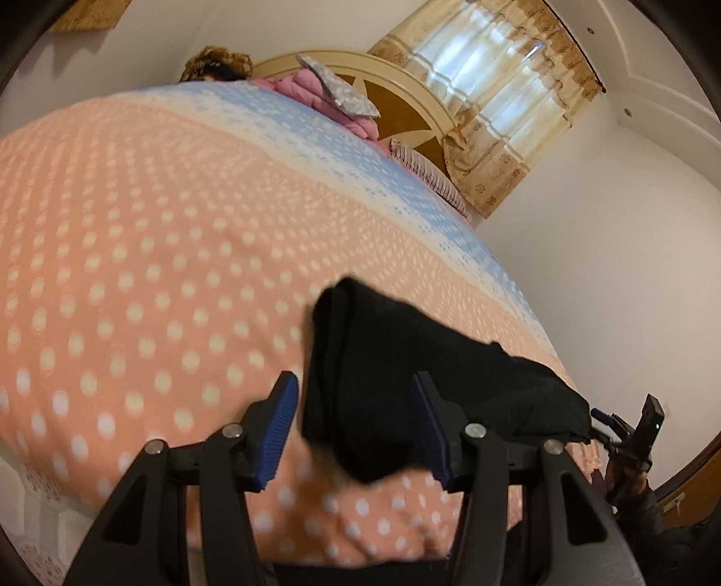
Checking: how far is the pillow at x=333, y=89 from my camera right now (mm)? A rough figure will do. Number only. -> 973
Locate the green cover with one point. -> not in the image
Find which of the spot at pixel x=533, y=207 and the spot at pixel x=410, y=340 lies farther from the camera. -> spot at pixel x=533, y=207
Compute the depth of the bed cover at x=149, y=279 in camera coordinates. Give it in mm. A rough figure will do. Number only. -> 121
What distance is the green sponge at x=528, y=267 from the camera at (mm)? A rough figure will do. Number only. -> green sponge not found
Locate a cream headboard with one point. -> x=418, y=89
